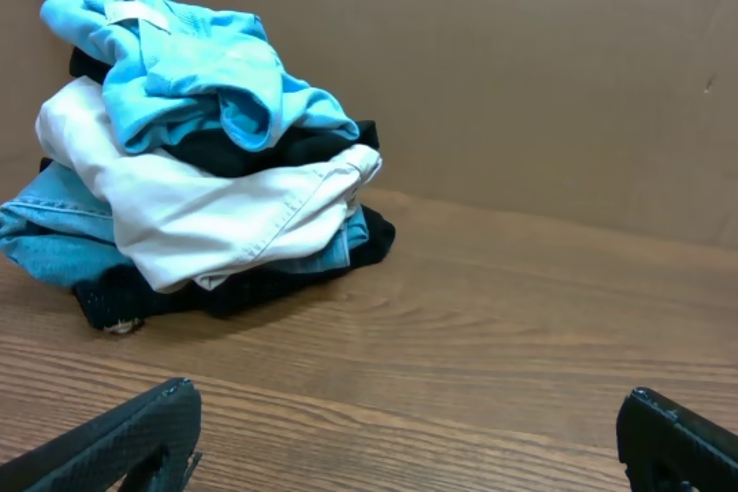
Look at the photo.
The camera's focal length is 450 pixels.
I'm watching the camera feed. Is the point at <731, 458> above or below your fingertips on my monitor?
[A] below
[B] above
[A] below
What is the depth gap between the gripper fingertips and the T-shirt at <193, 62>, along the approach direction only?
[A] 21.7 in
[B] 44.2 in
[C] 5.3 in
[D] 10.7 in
[D] 10.7 in
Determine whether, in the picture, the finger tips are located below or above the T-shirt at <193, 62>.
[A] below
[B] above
[A] below
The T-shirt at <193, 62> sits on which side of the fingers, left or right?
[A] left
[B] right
[A] left
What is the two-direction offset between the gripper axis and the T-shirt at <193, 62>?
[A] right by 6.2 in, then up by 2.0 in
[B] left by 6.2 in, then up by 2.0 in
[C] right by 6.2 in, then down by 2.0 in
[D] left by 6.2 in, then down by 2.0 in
[B] left by 6.2 in, then up by 2.0 in
